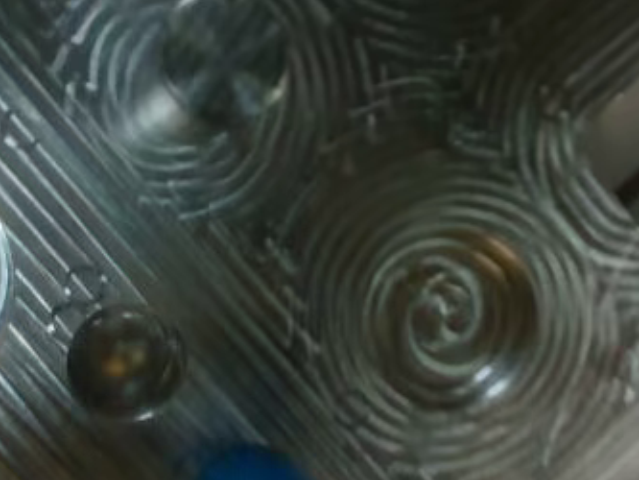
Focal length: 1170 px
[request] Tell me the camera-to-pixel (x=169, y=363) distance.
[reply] Roughly 0.189 m.
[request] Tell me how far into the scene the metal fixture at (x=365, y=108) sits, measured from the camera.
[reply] Roughly 0.195 m.
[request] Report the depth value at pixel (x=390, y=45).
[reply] Roughly 0.195 m.
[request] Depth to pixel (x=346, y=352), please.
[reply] Roughly 0.196 m.
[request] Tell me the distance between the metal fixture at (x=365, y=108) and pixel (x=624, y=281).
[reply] Roughly 0.057 m.
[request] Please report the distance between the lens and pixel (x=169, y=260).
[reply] Roughly 0.188 m.
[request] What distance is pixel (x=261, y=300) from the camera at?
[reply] Roughly 0.192 m.
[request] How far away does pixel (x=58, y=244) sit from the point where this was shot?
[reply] Roughly 0.184 m.
